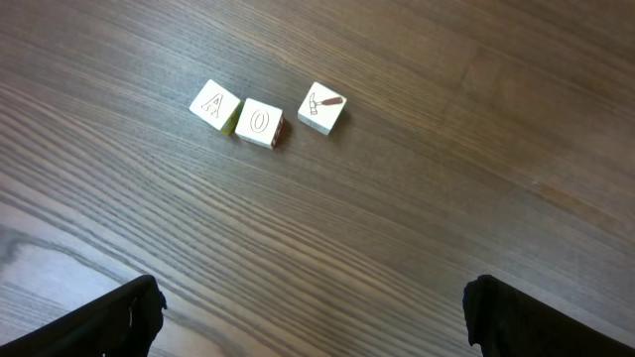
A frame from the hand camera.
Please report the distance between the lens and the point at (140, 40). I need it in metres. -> The depth is 0.281 m.
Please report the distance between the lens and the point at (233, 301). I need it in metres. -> The depth is 0.282 m.
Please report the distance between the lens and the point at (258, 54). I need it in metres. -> The depth is 0.287 m.
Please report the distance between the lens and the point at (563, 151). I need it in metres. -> The depth is 0.301 m.
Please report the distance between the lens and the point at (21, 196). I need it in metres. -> The depth is 0.275 m.
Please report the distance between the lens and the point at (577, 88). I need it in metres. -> The depth is 0.303 m.
